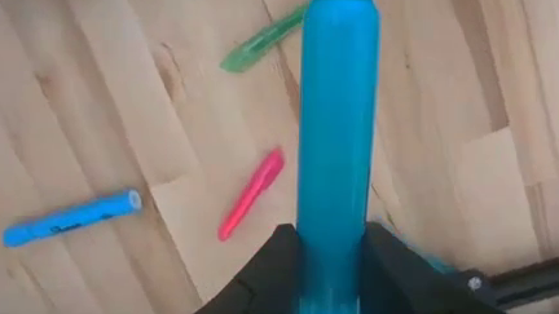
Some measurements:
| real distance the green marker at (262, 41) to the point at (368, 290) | 24 centimetres |
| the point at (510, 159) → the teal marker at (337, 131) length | 28 centimetres |
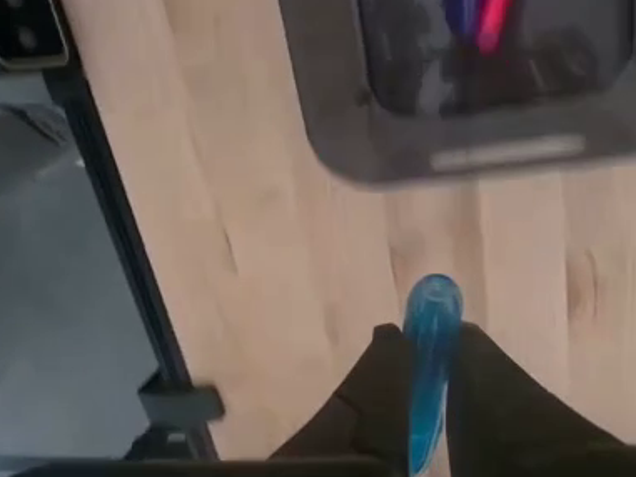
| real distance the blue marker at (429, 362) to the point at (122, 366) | 151 centimetres |
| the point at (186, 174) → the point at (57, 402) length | 155 centimetres |
